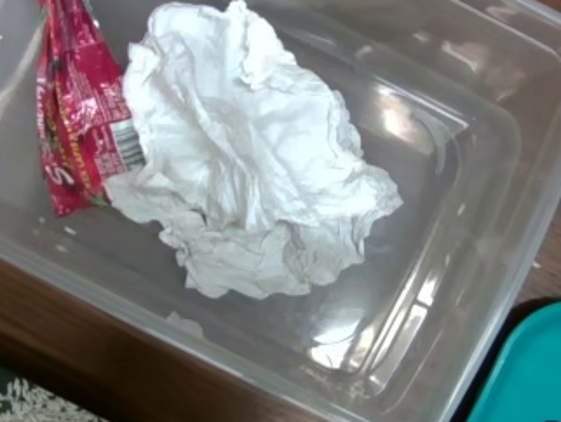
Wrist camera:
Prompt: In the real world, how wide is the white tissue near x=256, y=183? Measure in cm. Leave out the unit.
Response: 11.5

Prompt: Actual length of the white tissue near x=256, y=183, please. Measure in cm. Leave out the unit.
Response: 16.3

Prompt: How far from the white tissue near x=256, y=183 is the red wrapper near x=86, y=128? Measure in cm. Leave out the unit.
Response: 9.5

